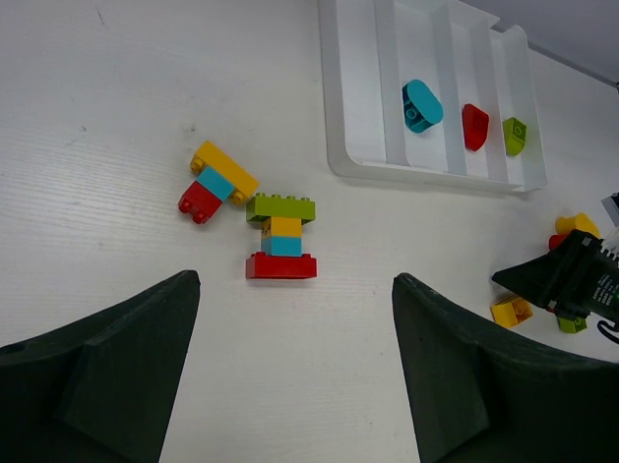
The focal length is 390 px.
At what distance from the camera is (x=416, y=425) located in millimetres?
115

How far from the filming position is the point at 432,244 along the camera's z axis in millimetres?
485

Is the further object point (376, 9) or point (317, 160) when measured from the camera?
point (376, 9)

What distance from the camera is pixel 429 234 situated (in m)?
0.486

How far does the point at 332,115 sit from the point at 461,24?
0.302 metres

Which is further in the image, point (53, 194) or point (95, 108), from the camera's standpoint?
point (95, 108)

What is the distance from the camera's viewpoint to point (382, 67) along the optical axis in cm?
49.5

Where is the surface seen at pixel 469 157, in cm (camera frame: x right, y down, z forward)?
(22.6, -10.4, 54.2)

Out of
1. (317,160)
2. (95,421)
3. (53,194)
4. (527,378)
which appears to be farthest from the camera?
(317,160)

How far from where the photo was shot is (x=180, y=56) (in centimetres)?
38.7

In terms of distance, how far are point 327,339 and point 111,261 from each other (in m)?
0.220

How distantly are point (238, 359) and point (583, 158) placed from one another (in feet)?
2.219

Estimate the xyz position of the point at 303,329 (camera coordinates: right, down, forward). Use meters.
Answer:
(-0.006, 0.101, 0.392)

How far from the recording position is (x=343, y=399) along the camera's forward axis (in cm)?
39.7

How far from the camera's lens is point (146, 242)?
13.48 inches

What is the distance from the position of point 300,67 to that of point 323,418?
0.385m

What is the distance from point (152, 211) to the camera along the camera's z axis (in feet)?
1.147

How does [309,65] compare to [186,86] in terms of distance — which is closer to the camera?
[186,86]

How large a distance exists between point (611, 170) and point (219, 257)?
2.419 ft

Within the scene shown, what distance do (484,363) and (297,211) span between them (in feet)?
1.026

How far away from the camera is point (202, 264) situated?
0.360 metres

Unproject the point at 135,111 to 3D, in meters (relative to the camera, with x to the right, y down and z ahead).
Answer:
(-0.163, -0.113, 0.359)

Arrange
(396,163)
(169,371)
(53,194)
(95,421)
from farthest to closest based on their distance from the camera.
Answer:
(396,163)
(53,194)
(169,371)
(95,421)
